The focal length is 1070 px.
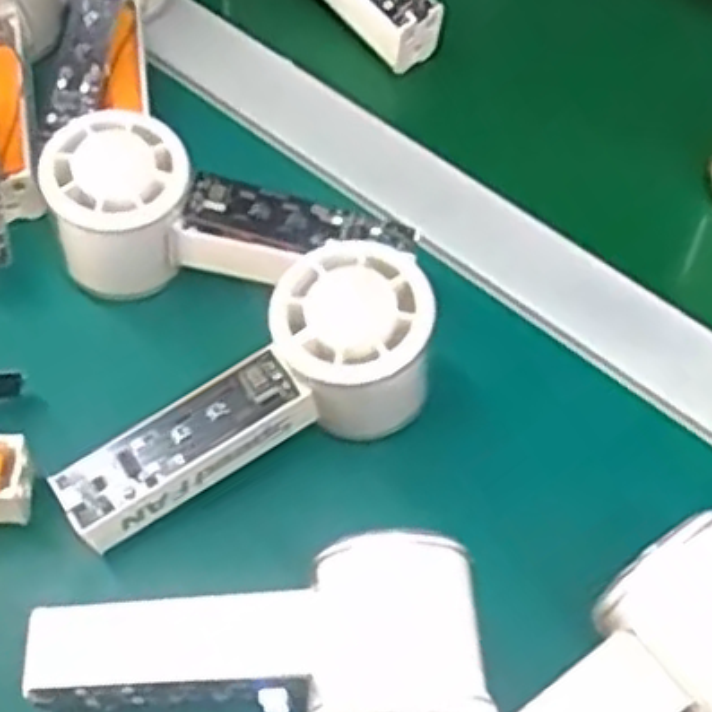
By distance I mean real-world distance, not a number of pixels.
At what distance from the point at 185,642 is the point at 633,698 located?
142mm

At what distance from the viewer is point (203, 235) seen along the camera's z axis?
0.43 m

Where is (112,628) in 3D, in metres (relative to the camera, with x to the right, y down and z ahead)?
(-0.082, 0.092, 0.351)

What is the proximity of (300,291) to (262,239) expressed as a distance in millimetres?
52

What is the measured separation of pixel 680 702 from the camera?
33.3cm

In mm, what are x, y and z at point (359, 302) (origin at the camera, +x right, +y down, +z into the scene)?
(1, -19, 379)

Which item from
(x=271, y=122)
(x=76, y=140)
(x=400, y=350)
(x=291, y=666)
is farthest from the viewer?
(x=271, y=122)

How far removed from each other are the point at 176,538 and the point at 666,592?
6.85 inches

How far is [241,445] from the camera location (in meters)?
0.38

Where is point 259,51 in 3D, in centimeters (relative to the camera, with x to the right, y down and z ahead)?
(-4.7, -14.6, 51.6)

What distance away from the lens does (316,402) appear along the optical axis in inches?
15.08

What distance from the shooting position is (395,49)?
1.666ft

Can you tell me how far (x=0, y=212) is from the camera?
1.453ft

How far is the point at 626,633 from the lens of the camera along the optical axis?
1.138 feet

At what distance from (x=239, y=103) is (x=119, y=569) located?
23.4cm

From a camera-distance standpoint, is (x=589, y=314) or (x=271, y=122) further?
(x=271, y=122)

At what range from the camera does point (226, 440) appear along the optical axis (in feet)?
1.24

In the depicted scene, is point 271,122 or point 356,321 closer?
point 356,321

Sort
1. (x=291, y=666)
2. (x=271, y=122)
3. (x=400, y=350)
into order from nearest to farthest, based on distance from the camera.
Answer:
(x=291, y=666), (x=400, y=350), (x=271, y=122)

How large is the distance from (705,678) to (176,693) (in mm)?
166

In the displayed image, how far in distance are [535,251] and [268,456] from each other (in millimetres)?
144

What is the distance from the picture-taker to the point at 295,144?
0.49 m
